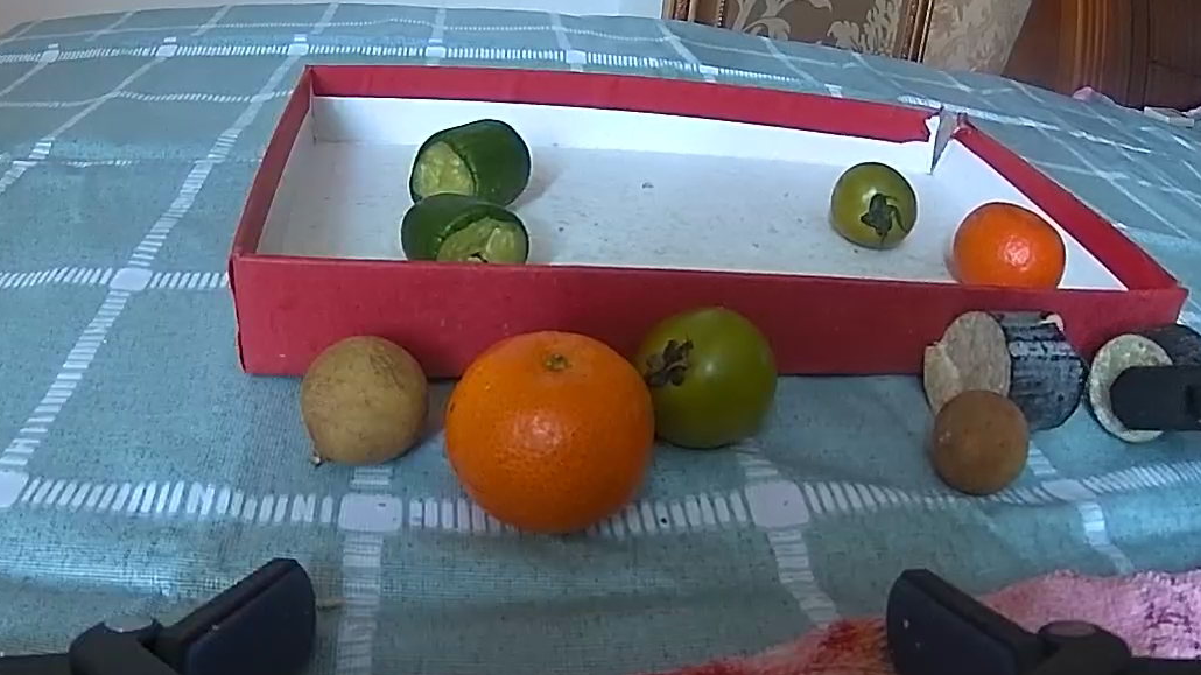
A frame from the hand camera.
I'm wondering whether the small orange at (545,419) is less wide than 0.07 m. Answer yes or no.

yes

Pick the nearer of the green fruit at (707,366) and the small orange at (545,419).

small orange

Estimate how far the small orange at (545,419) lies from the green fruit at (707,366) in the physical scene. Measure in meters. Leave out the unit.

0.048

